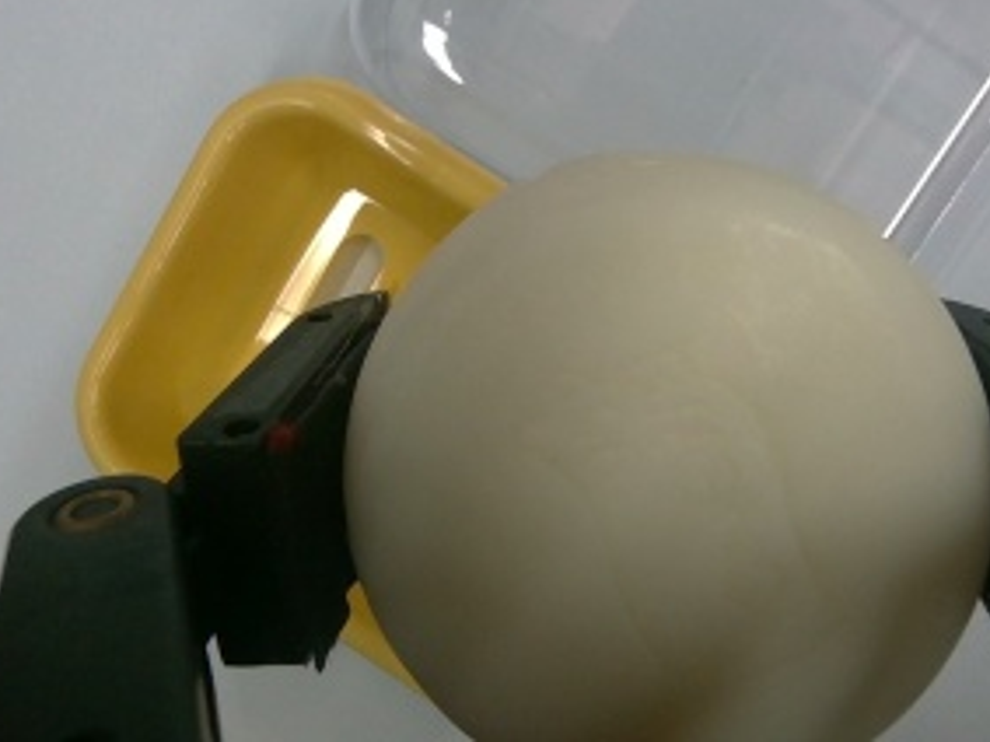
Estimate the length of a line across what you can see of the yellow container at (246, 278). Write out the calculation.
True span ≈ 8.7 cm
Edge pixels: (78, 425), (398, 116)
Apparent span = sqrt((398 - 78)^2 + (425 - 116)^2) = 445 px
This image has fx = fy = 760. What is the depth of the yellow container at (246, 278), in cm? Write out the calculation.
Distance from the camera = focal length * true span / apparent span = 760 * 8.7 / 445 = 14.9 cm
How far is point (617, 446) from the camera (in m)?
0.07
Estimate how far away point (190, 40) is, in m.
0.18
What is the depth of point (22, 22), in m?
0.18
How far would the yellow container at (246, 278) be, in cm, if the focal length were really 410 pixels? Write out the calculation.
Distance from the camera = focal length * true span / apparent span = 410 * 8.7 / 445 = 8.0 cm
